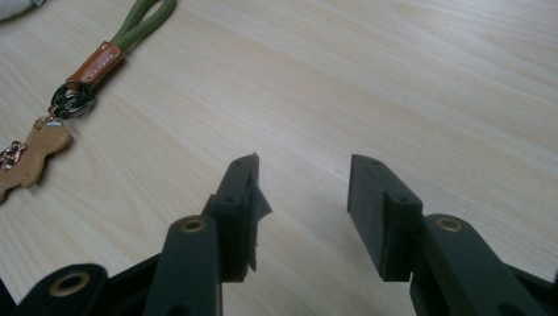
**i need the depth for the surface at (413,96)
(in cm)**
Approximately 14.5 centimetres.

**In this picture, how far from the camera is the green strap keychain at (99,59)? (in cm)**
Approximately 18.4 centimetres.

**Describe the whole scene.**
Two black gripper fingers reach in from the bottom over a light wood-grain surface. At the upper left lies a keychain with a green cord loop, a brown stitched piece, dark rings and a tan bone-like charm. A small part of a pale object shows in the top left corner.

**Give the depth of the surface at (125,152) relative to the camera. (in cm)**
Approximately 16.2 centimetres.

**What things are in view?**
A keychain, a wooden surface, black gripper fingers, and part of a pale object.

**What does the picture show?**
An open black gripper over a light wooden surface with a green-corded keychain lying to the left.

